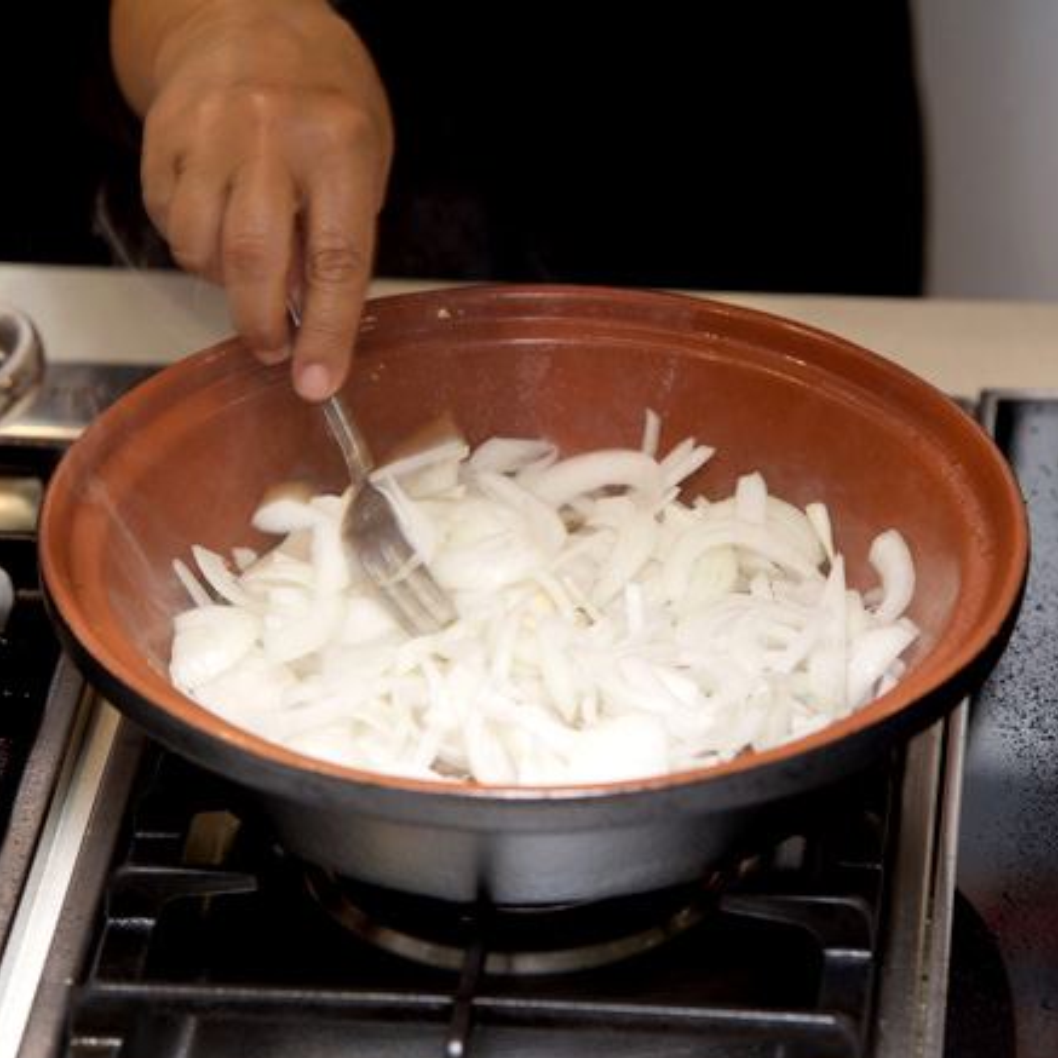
- Actual length of the gas burner near (519, 928), please.
- 14 cm
- how far is it the fork near (383, 536) to the gas burner near (519, 928)
- 17 cm
- Looking at this photo, what's the depth of the gas burner near (519, 928)?
- 115 cm
